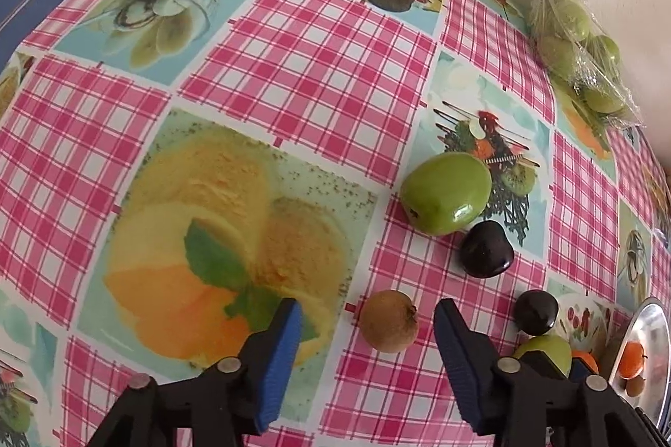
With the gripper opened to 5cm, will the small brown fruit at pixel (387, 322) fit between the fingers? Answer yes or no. yes
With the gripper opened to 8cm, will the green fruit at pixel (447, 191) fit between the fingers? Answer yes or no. yes
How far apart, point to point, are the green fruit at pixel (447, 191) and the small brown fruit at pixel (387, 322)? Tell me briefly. 6.1cm
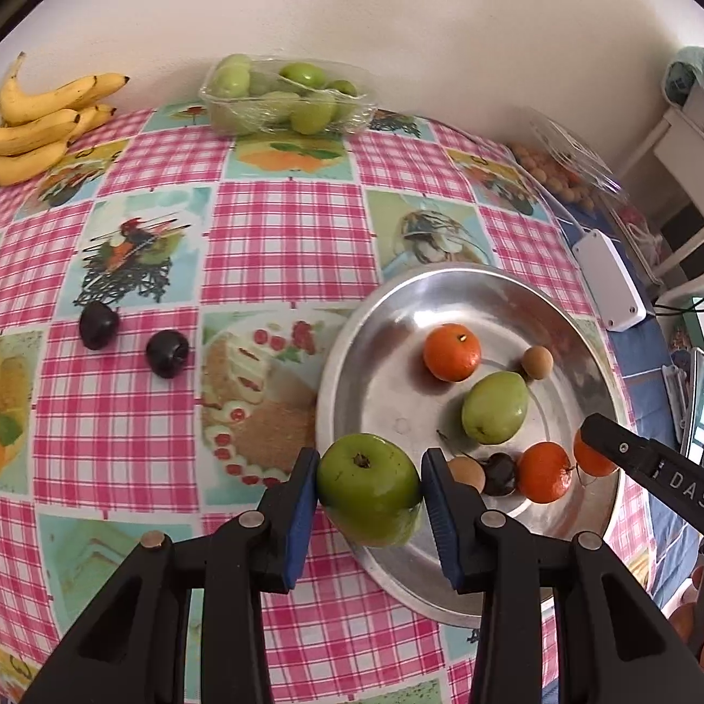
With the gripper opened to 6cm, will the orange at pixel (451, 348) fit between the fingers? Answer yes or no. yes
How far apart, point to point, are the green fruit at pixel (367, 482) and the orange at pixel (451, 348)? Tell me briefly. 11.4cm
